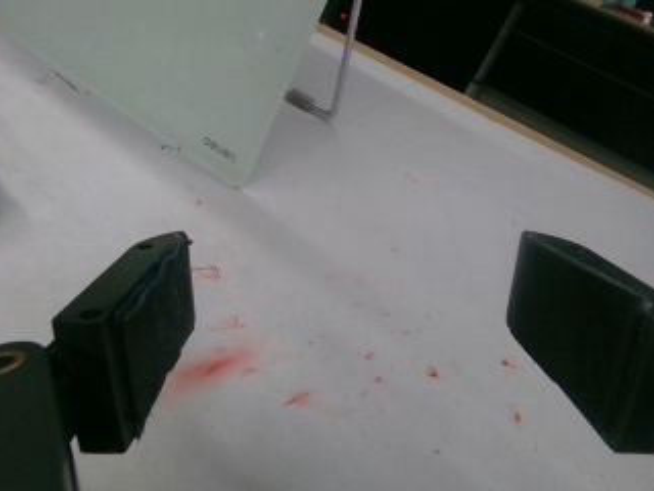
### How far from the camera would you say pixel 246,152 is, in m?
0.224

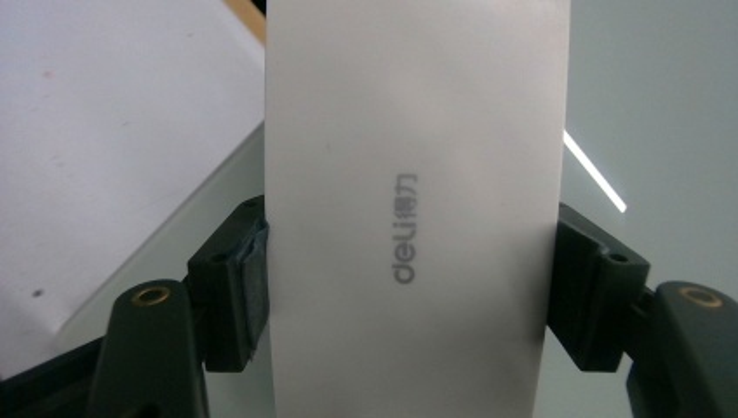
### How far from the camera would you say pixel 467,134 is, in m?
0.081

